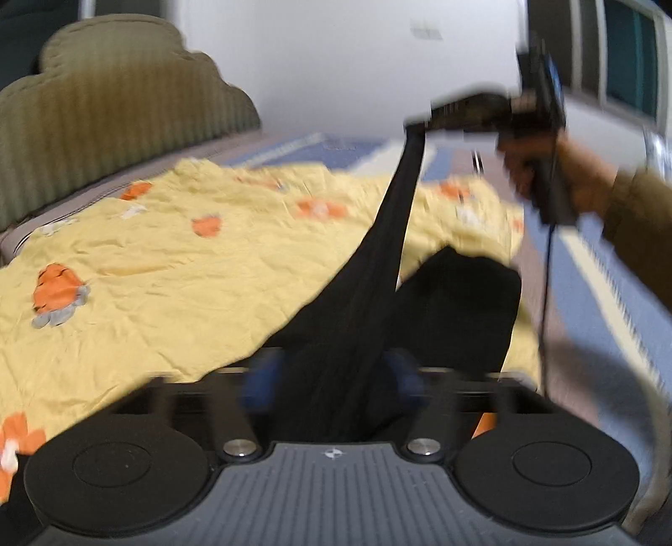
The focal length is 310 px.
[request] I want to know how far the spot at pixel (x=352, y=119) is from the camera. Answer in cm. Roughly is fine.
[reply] 178 cm
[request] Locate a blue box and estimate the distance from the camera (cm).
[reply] Not visible
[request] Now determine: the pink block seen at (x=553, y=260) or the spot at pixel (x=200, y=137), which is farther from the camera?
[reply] No pink block visible
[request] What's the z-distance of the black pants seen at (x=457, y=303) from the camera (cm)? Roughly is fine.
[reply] 31 cm
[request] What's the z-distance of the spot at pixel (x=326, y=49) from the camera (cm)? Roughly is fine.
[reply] 158 cm
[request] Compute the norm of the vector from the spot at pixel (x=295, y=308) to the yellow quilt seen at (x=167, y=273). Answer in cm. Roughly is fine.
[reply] 17 cm
